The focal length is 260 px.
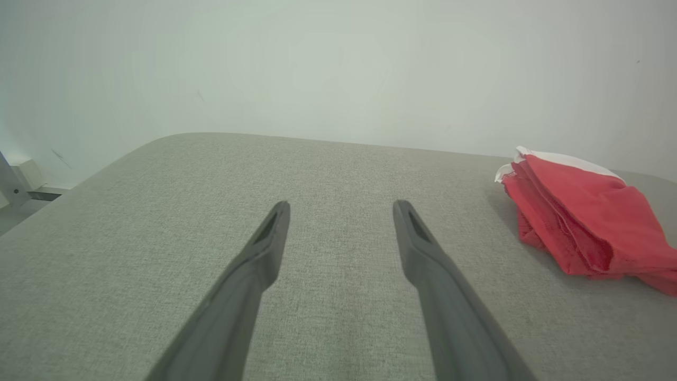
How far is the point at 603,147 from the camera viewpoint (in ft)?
2.071

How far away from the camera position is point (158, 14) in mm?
502

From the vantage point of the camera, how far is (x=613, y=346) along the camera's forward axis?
0.598ft

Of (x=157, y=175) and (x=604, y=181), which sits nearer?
(x=604, y=181)

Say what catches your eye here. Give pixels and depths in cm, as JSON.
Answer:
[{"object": "folded red garment", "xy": [582, 227], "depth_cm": 20.9}]

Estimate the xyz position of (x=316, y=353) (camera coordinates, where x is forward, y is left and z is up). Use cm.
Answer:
(17.0, 1.5, -10.3)

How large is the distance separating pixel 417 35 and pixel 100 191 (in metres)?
0.604

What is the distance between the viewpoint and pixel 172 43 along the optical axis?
53.1 centimetres

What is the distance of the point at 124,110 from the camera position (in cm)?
60.8

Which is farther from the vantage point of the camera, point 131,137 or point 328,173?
point 131,137

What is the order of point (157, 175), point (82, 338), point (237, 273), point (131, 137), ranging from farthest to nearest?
point (131, 137) > point (157, 175) > point (82, 338) > point (237, 273)

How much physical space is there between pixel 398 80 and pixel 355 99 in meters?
0.102

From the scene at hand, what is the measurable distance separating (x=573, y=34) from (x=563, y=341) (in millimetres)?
647

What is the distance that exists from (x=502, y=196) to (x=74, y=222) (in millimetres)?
492

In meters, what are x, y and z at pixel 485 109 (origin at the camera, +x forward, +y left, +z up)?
(0.595, -0.348, 0.217)

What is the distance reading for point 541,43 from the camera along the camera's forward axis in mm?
520

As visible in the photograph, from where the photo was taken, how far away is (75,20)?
0.504m

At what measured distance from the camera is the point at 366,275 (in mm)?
216
